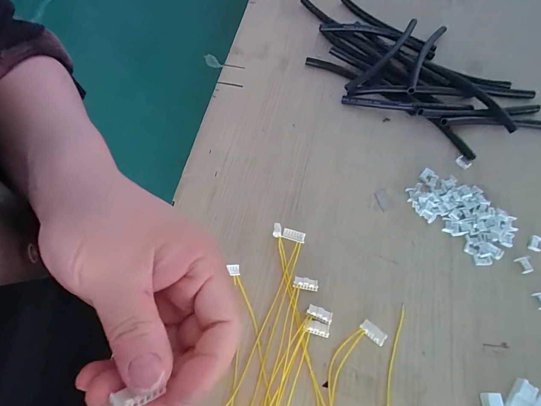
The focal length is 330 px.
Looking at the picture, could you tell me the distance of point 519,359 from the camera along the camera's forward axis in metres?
0.245

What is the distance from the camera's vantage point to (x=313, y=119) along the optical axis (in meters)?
0.356

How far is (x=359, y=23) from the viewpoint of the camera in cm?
39.8

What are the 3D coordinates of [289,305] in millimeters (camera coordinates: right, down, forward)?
(16, 82, 260)

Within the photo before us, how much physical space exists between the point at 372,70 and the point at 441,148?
0.114m

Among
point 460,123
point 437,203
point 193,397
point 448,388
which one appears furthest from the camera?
point 460,123

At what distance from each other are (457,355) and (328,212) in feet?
0.493

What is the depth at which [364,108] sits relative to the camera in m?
0.352

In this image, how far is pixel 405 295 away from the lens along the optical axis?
0.264 metres

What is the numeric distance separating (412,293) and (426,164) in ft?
0.418

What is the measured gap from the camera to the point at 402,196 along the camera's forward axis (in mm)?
304

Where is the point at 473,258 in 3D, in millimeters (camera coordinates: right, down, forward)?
(175, 48, 280)

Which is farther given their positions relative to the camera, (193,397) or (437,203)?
(437,203)

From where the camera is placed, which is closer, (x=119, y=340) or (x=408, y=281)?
(x=119, y=340)

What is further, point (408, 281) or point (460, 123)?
point (460, 123)

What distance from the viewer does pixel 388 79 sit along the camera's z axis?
1.161 feet

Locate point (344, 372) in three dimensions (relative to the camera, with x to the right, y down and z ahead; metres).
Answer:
(0.055, 0.125, 0.241)

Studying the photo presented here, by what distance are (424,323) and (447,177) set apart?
5.53 inches

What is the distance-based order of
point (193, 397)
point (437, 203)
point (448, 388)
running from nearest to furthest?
point (193, 397) → point (448, 388) → point (437, 203)

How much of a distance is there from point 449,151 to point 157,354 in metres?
0.317

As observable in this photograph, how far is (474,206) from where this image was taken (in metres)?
0.296

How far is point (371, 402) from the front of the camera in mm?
232

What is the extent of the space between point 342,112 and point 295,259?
17.5cm
